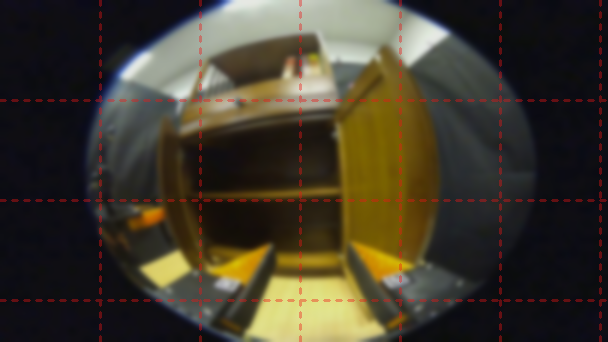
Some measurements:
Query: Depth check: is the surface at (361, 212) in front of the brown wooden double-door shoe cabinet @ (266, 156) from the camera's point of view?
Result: Yes.
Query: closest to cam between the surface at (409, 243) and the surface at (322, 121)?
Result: The surface at (409, 243).
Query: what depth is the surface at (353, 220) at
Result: ~0.304 meters.
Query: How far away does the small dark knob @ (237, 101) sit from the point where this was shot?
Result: ~0.382 meters.
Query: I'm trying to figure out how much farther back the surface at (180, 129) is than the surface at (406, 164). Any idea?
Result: ~0.301 meters.
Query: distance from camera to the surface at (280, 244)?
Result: ~0.595 meters.
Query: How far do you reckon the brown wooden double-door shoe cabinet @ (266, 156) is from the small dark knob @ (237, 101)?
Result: ~0.419 meters.
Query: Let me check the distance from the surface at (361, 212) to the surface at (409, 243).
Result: ~0.150 meters.
